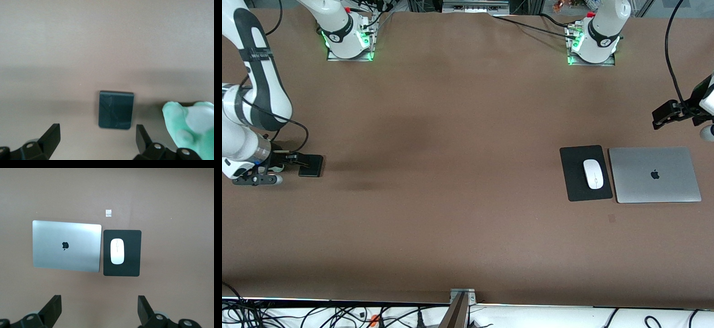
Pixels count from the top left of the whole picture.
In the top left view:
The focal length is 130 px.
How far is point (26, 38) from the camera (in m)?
0.26
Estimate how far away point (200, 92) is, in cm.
27.1
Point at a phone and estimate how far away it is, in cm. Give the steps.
Position in the image: (116, 109)
Opposite edges: (99, 109), (132, 111)
Size in pixels = √((132 - 99)² + (111 - 109)²) = 33 px
Physical size ≈ 7.1 cm
Distance = focal length × physical size / size in pixels = 130 × 7.1 / 33 = 28.0 cm
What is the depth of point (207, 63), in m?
0.26
